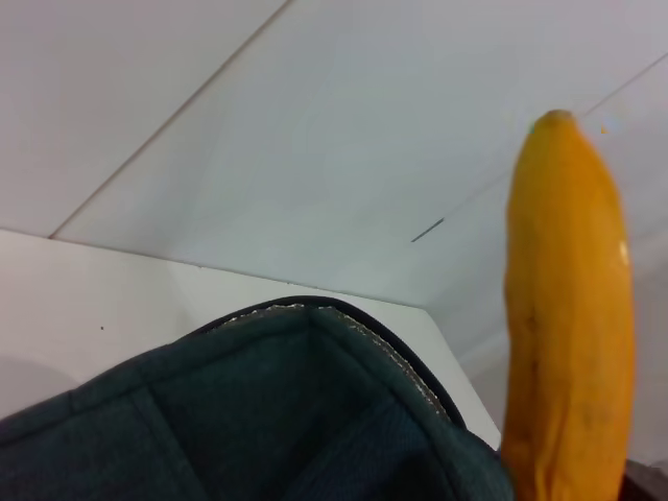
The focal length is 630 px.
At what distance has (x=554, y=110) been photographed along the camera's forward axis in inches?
22.18

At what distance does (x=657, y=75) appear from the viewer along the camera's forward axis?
592mm

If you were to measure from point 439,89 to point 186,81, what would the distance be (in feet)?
0.64

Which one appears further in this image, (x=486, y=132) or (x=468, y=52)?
(x=486, y=132)

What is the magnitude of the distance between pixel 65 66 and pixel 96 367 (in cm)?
17.6

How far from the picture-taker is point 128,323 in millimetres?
428

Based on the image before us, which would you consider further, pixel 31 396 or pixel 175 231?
pixel 175 231

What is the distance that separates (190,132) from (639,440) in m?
1.32

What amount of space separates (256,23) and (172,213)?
16.3 cm

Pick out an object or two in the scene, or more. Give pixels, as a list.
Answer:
- banana (570, 335)

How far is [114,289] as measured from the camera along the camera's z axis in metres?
0.43

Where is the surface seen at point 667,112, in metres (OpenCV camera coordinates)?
(0.357, -0.149, 0.676)

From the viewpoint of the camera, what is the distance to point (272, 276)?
0.61 metres

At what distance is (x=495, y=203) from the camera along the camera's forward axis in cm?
69.1

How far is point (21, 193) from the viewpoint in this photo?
370 mm

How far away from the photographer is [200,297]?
507 mm

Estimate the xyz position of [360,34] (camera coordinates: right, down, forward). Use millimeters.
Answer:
(20, -130, 380)

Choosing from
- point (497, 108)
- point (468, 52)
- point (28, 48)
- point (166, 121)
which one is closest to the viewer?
point (28, 48)
